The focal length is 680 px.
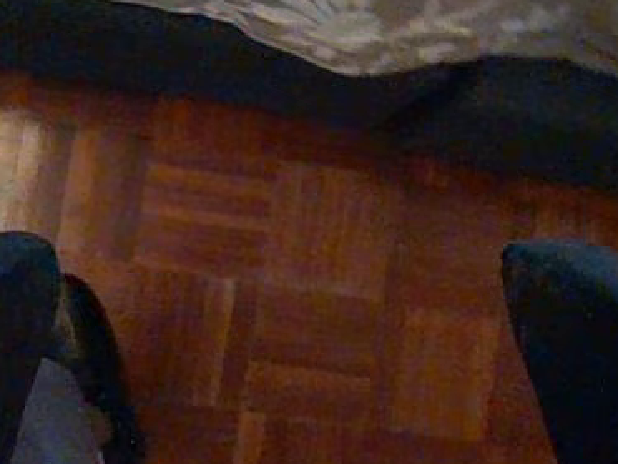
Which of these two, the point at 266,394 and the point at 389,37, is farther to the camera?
the point at 266,394

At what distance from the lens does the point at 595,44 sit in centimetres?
43.7

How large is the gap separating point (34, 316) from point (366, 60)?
0.37 metres

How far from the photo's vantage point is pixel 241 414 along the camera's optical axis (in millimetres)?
678

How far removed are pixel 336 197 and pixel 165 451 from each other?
0.31m

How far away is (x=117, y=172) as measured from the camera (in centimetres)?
64.7

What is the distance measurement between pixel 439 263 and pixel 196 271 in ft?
0.83

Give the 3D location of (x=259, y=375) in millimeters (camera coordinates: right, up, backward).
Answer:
(-51, -144, -681)

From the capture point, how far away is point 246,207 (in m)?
0.68

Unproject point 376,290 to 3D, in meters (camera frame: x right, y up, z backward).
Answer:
(0.068, -0.060, -0.704)

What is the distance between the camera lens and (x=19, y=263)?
0.271 ft

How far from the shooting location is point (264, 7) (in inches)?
15.34

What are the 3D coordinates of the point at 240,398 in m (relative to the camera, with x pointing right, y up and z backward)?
(-0.071, -0.167, -0.678)

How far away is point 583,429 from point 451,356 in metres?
0.66

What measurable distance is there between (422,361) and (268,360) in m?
0.16

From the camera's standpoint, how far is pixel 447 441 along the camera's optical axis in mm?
724

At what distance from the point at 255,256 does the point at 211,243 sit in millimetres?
46

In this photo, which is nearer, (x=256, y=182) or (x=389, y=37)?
(x=389, y=37)

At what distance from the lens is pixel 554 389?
0.09 metres

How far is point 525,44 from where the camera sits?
1.448 ft

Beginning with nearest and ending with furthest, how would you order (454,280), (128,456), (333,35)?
(333,35) → (128,456) → (454,280)

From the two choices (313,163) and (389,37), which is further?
(313,163)

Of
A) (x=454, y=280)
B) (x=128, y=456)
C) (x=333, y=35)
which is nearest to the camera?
(x=333, y=35)
